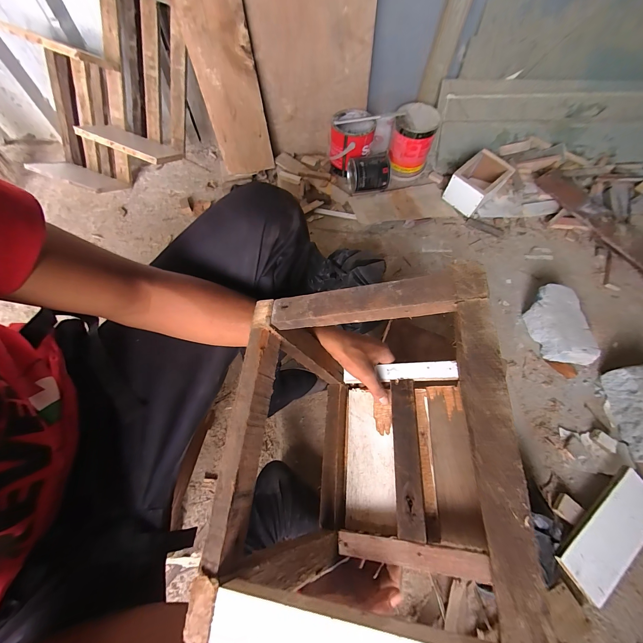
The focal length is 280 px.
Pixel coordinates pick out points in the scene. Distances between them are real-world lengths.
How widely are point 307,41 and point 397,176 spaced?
1.648 ft

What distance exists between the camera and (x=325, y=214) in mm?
951

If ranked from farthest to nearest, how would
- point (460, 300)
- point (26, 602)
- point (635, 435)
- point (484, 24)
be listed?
point (484, 24) → point (635, 435) → point (26, 602) → point (460, 300)

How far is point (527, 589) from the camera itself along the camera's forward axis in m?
0.132

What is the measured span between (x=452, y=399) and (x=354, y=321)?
241 mm

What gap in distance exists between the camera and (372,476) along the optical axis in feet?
1.280

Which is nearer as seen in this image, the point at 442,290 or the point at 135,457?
the point at 442,290

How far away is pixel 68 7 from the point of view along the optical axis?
80.2 cm

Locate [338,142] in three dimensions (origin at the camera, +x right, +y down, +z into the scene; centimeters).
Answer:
(5.9, -61.1, 94.1)

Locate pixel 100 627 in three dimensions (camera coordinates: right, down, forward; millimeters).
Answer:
(-224, 309, 279)

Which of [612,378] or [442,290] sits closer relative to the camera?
[442,290]

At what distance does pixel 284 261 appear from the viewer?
0.383 m

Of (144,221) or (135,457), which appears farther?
(144,221)

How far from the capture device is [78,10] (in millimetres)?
804

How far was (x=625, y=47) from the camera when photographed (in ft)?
3.093

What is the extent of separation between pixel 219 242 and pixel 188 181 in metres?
0.937

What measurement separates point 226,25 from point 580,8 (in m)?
1.102

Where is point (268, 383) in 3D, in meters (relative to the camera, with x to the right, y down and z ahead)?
(-0.051, 0.061, 0.270)

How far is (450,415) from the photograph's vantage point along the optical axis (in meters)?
0.389

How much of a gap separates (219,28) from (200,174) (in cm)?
44.9

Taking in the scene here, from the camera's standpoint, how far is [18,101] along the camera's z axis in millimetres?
1009

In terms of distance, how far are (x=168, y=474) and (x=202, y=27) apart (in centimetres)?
109.4

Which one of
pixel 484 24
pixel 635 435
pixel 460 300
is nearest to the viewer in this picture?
pixel 460 300
